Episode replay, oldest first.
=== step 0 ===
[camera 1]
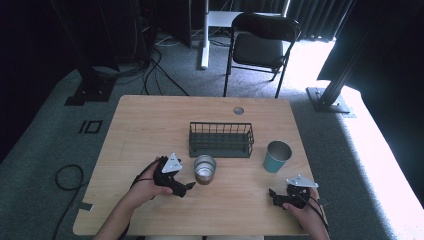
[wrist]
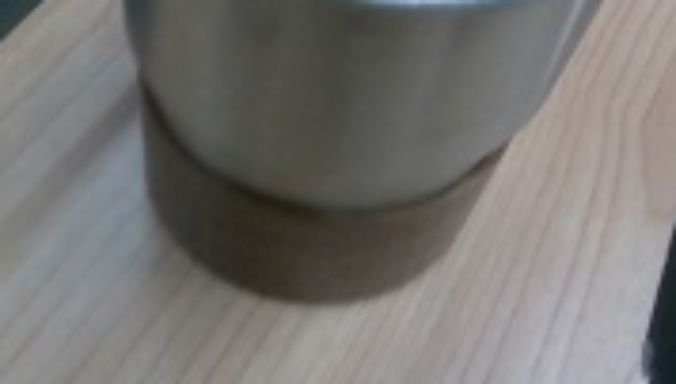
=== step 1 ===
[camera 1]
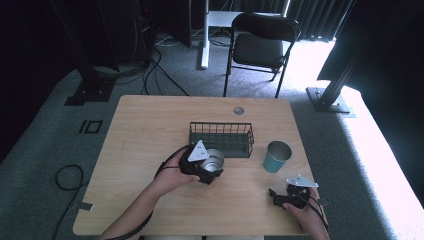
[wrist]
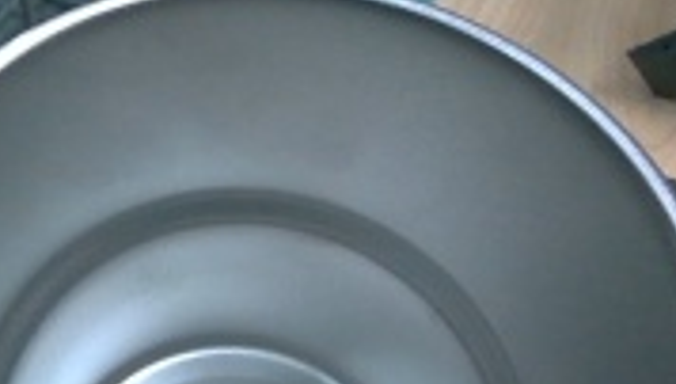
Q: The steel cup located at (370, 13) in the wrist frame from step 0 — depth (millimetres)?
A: Measured from the camera, the steel cup located at (370, 13) in the wrist frame from step 0 is 91 mm away.
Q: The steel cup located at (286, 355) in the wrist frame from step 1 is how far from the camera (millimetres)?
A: The steel cup located at (286, 355) in the wrist frame from step 1 sits 116 mm from the camera.
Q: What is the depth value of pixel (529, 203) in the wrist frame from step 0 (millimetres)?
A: Measured from the camera, pixel (529, 203) in the wrist frame from step 0 is 182 mm away.
